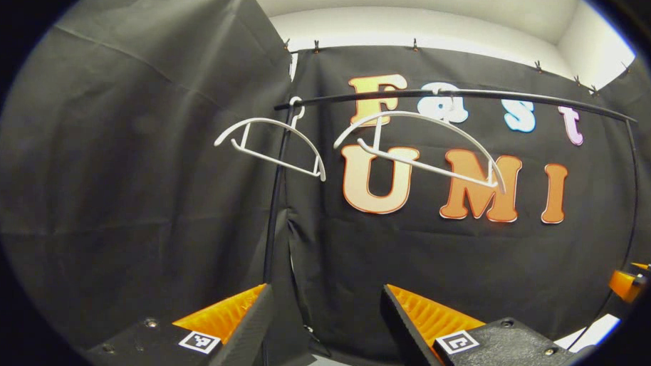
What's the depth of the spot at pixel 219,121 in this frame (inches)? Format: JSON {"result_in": 25.5}
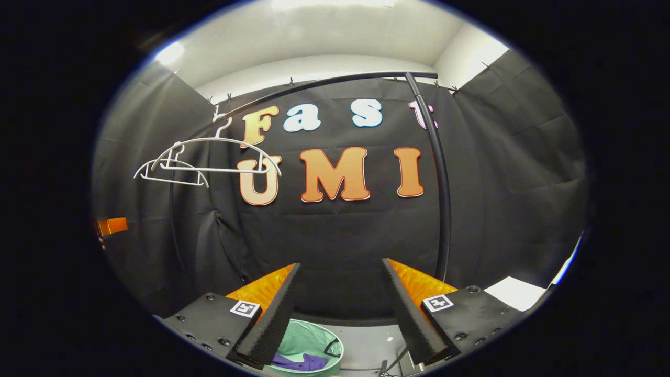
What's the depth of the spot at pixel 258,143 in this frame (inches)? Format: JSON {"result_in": 38.1}
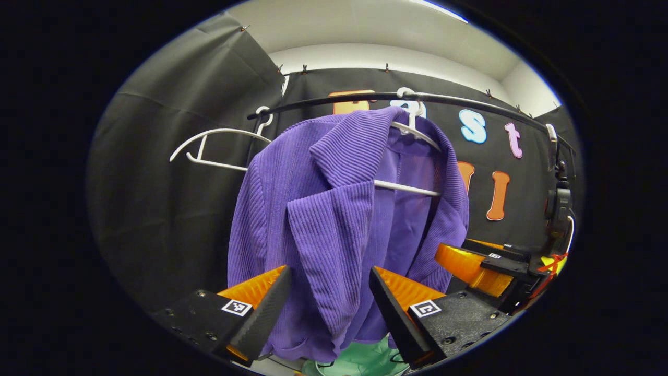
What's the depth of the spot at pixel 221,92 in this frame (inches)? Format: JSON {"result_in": 16.6}
